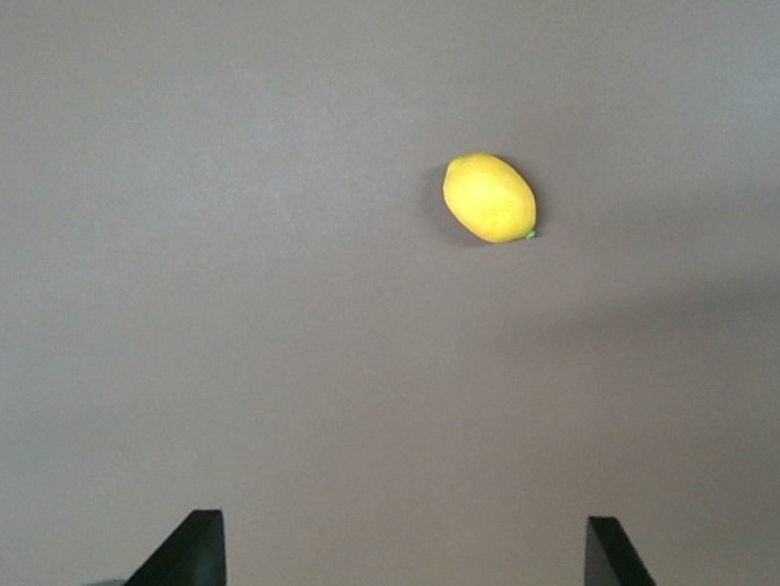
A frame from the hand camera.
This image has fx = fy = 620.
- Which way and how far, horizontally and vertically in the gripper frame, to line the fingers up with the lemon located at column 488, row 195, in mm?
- Move the gripper 45 mm to the right and 129 mm up.
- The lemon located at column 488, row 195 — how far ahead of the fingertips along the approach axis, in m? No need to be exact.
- Around 0.35 m forward.
